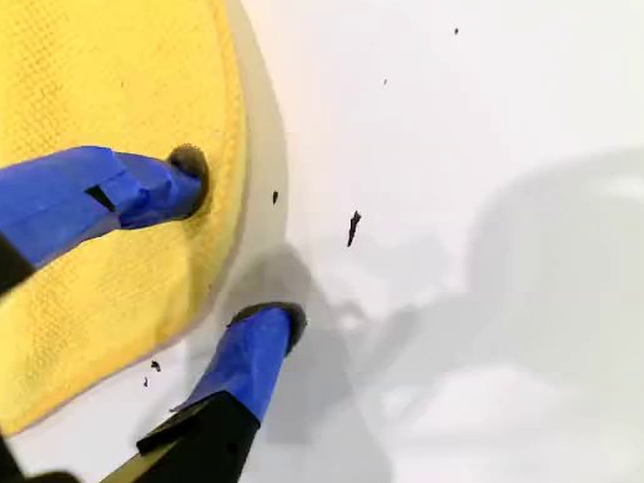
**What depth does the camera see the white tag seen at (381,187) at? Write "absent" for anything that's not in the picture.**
absent

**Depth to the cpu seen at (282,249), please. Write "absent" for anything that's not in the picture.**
absent

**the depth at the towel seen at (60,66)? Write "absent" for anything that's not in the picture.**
17.9 cm.

